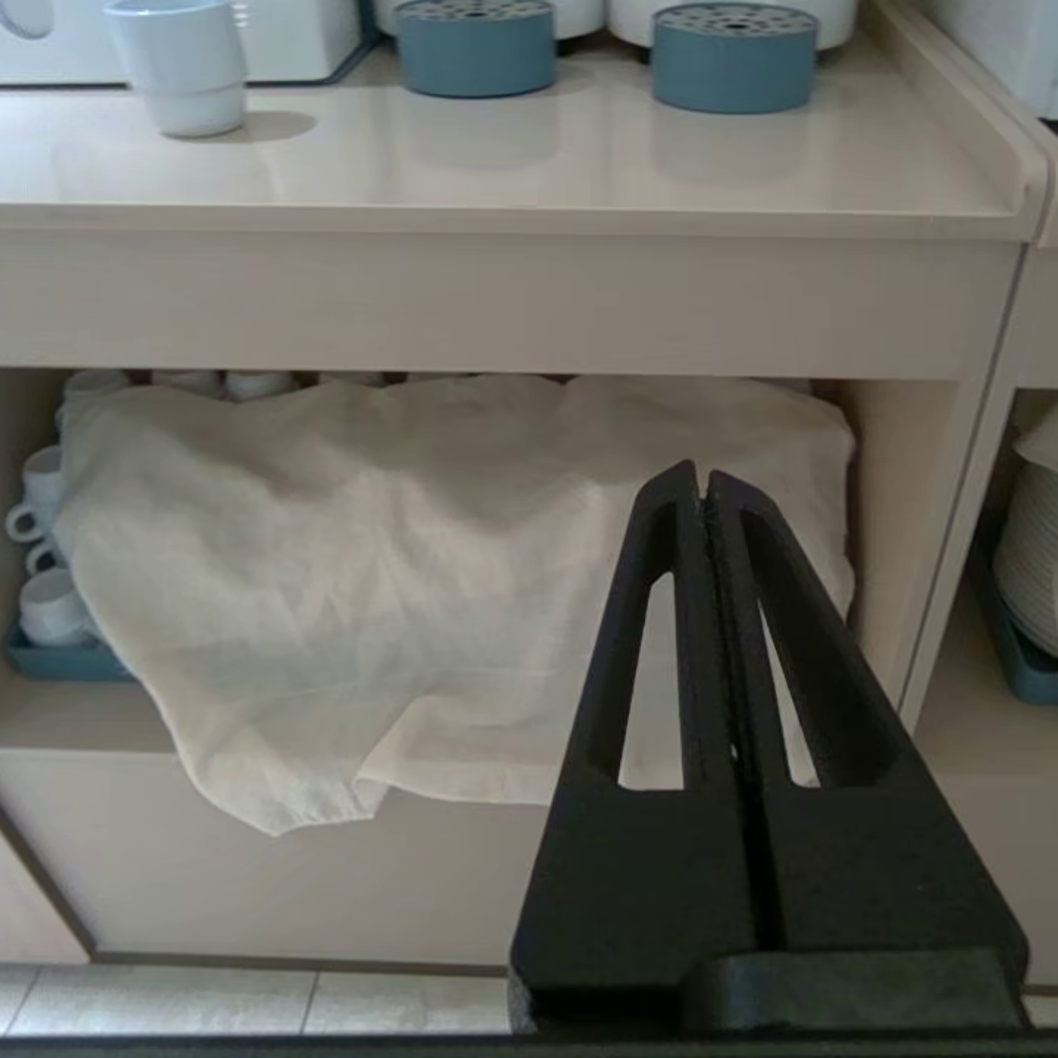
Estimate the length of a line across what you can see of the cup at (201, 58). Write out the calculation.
Real size ≈ 7.4 cm
Endpoints: (126, 77), (242, 48)
Apparent size = sqrt((242 - 126)^2 + (77 - 48)^2) = 120 px
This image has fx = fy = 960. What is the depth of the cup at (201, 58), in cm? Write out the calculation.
Depth = focal length * real size / apparent size = 960 * 7.4 / 120 = 59.2 cm
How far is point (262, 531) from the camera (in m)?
0.841
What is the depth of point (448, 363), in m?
0.598
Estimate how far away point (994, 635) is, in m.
0.965
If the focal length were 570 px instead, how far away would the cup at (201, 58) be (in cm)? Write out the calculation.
Depth = focal length * real size / apparent size = 570 * 7.4 / 120 = 35.1 cm
